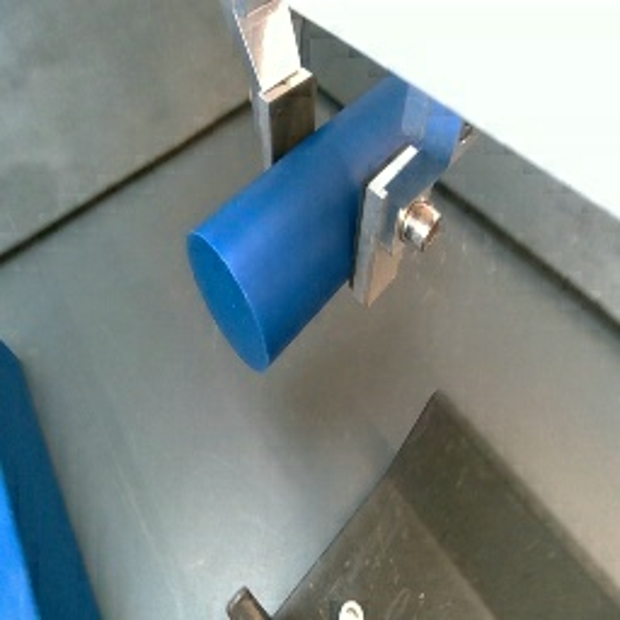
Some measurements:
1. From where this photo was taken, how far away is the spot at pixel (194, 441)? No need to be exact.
~20 cm
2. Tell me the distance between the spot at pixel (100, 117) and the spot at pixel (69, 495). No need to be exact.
~20 cm
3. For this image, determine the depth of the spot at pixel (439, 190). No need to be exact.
~28 cm
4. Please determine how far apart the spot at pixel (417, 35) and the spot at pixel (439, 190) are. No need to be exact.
~23 cm
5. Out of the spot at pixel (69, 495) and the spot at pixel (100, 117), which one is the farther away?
the spot at pixel (100, 117)
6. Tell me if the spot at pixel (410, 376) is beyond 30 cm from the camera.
no
